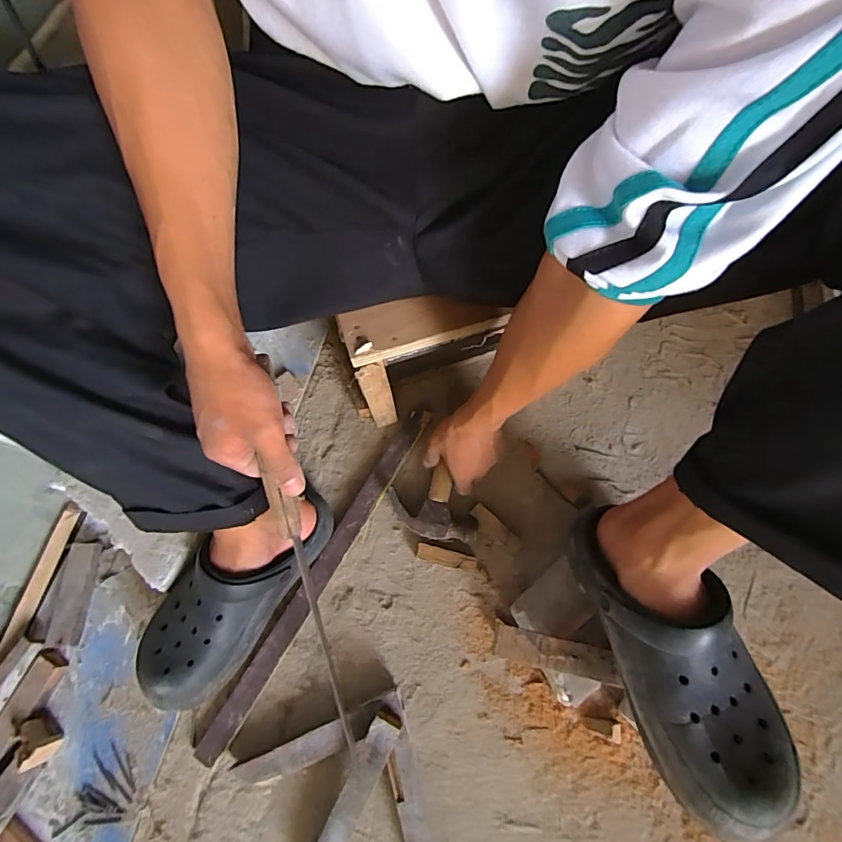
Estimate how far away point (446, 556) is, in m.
0.575
